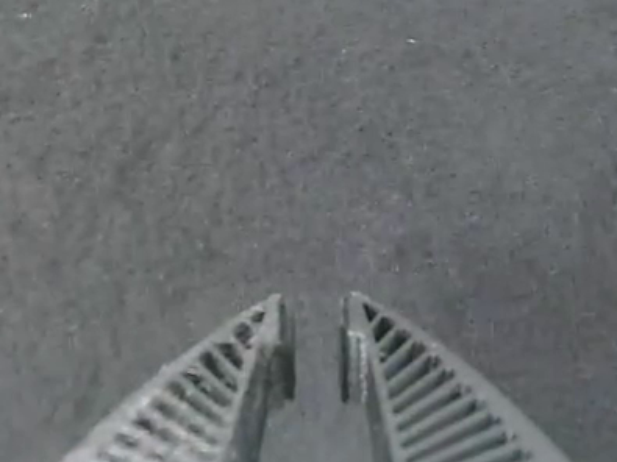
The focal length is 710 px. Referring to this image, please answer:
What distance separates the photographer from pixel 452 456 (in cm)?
9.4

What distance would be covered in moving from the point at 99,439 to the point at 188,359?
0.065ft

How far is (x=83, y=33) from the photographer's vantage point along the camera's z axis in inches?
9.43

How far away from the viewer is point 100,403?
0.19 m

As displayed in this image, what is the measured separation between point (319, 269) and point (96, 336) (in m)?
0.06

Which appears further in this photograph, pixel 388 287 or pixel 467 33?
pixel 467 33

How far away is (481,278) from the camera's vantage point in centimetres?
18.7

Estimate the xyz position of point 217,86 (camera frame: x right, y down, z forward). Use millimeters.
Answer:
(-28, -45, 224)

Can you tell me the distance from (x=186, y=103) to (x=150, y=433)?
14.2 centimetres

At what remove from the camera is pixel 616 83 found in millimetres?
204

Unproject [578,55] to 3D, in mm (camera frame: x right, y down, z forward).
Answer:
(81, -53, 210)

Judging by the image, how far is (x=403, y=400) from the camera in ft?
0.35

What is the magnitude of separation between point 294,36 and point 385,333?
0.426 feet

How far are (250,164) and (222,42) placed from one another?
46 mm

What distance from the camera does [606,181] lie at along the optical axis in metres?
0.19

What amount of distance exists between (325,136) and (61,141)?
0.08 meters

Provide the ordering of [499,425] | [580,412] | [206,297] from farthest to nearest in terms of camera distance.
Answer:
[206,297] → [580,412] → [499,425]

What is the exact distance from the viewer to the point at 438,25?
0.22 meters

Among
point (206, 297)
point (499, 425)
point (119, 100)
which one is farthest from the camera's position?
point (119, 100)

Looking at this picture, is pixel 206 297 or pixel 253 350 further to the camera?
pixel 206 297

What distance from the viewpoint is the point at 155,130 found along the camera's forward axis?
0.22 metres

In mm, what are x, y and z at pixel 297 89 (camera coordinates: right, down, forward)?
(-3, -44, 219)
